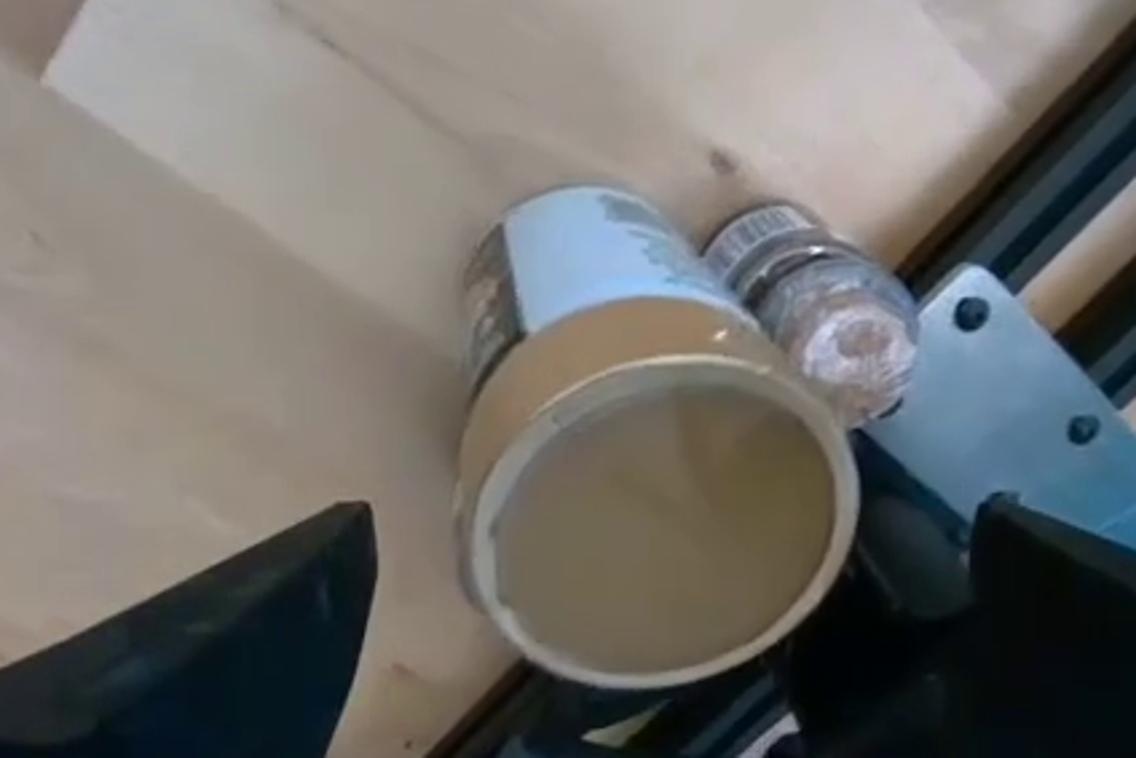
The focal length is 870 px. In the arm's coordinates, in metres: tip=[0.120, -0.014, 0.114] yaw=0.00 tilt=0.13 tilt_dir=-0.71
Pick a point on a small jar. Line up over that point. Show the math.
Small jar: pixel (829, 304)
Spot straight below the gripper: (666, 476)
Gap right in the image: about 0.041 m
Gap up in the image: about 0.006 m
Image right, in the arm's axes = (cos(yaw), sin(yaw)) = (cos(0.00), sin(0.00)) = (1.000, 0.000)
Image up, in the arm's axes = (-sin(yaw), cos(yaw)) = (0.000, 1.000)
Move = gap right * image right + gap up * image up = 0.041 * (1.000, 0.000) + 0.006 * (0.000, 1.000) = (0.041, 0.006) m
Goal = tip + move = (0.120, -0.014) + (0.041, 0.006) = (0.161, -0.008) m
Length of the move = sqrt(0.041^2 + 0.006^2) = 0.041 m
Lined up before the move (within 0.02 m)? 0.041 >= 0.02, so no
